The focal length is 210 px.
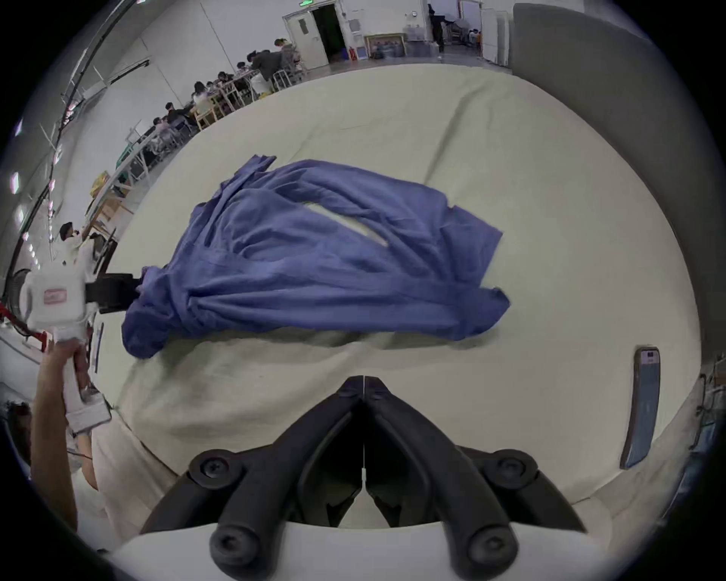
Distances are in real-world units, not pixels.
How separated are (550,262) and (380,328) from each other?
0.20 meters

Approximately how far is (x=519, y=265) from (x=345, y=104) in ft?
1.80

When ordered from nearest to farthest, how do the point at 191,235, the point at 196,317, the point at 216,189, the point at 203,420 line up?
the point at 203,420 → the point at 196,317 → the point at 191,235 → the point at 216,189

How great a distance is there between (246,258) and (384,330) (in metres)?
0.19

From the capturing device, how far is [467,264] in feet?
0.62

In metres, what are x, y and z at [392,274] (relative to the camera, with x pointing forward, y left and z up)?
(0.196, -0.027, 0.015)

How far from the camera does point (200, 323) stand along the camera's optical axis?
215 mm

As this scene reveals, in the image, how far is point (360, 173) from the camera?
267mm

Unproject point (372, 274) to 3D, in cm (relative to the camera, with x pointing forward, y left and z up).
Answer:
(19.9, -0.9, 1.6)

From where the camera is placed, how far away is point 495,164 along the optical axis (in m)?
0.24

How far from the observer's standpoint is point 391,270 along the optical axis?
0.654 feet

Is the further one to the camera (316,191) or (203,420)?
(316,191)

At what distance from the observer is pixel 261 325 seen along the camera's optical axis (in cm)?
20.3

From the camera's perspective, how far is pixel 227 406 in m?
0.17

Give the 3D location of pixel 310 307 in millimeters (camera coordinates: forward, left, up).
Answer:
(198, 50, -16)

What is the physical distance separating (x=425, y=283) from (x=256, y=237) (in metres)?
0.21

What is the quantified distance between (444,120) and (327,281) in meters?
0.38

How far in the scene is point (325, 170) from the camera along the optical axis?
11.34 inches

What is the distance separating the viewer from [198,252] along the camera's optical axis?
0.25 m

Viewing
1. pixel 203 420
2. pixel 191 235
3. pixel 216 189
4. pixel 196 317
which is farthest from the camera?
pixel 216 189

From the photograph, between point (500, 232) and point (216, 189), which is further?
point (216, 189)

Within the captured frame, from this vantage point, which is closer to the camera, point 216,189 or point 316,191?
point 316,191
